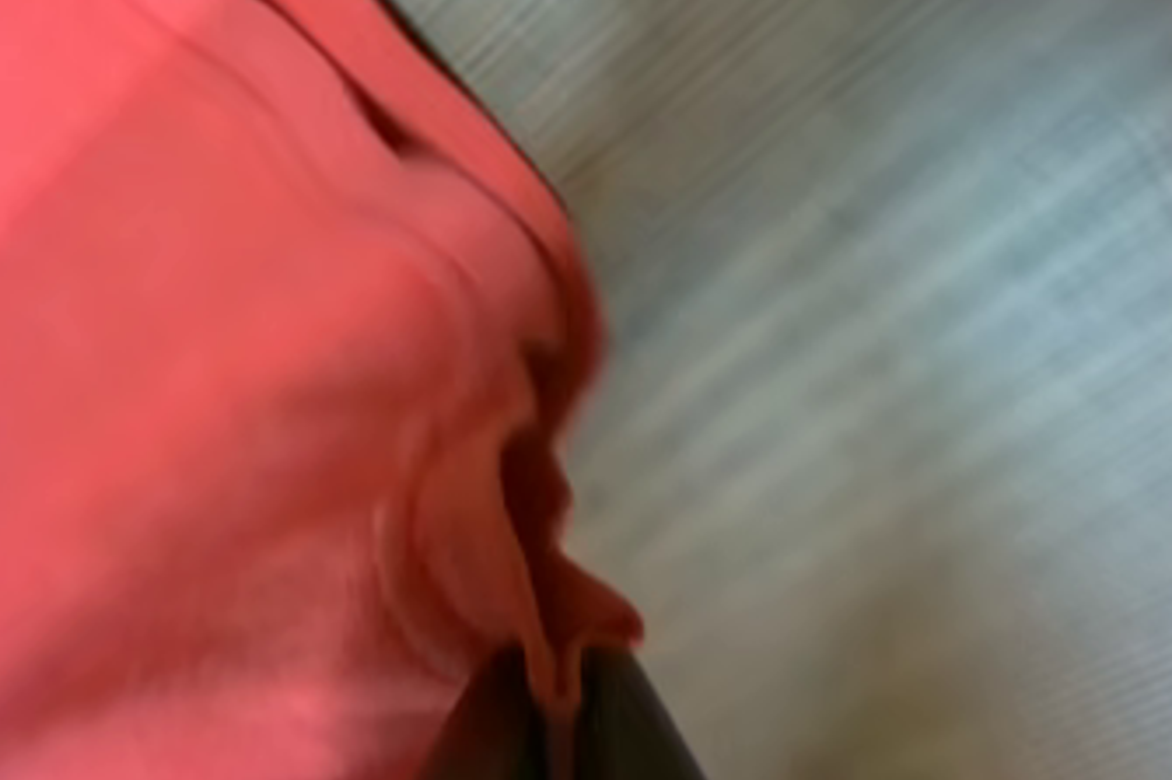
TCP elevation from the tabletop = 9.4 centimetres
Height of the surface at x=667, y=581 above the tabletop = 0.0 centimetres
